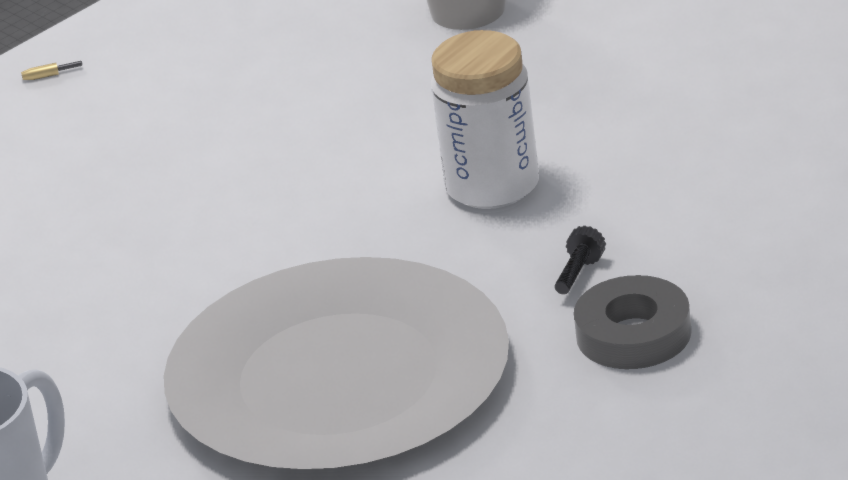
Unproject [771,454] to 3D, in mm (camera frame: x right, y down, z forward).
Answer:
(201, 124, 1897)

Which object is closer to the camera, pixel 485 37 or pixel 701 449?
pixel 701 449

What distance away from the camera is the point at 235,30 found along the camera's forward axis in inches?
92.90

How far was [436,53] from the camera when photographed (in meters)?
2.102

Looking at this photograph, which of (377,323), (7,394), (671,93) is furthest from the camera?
(671,93)

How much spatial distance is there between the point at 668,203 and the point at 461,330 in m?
0.189

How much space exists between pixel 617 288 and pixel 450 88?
177 millimetres

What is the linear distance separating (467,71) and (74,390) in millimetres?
320

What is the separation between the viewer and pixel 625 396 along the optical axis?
6.421ft

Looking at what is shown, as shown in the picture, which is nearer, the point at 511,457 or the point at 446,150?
the point at 511,457

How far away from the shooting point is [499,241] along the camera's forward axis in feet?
6.904

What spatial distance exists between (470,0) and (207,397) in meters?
0.447

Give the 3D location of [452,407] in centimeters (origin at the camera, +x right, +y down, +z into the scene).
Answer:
(1.7, 10.0, 194.7)

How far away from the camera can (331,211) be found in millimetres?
2155

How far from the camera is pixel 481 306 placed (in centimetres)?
202.4

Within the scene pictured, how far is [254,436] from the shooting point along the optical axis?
6.395ft

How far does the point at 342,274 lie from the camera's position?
6.798 feet
